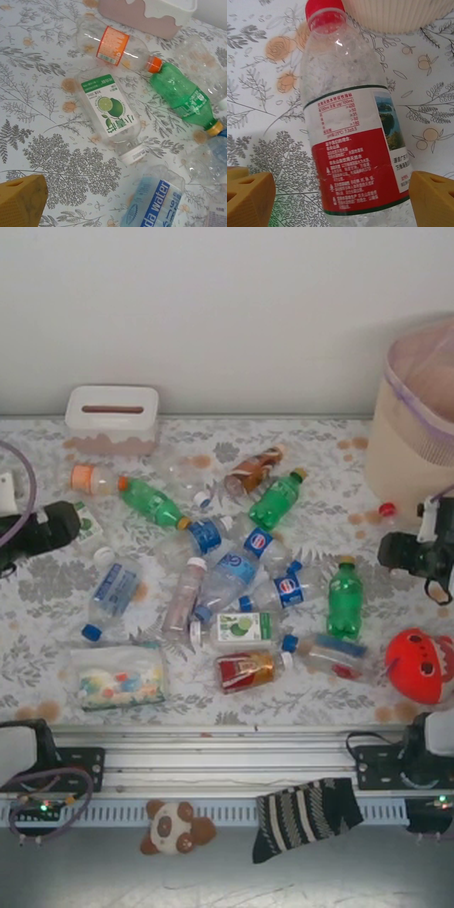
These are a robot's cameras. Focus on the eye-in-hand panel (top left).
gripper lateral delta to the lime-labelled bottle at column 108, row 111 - Left by 1.8 inches.
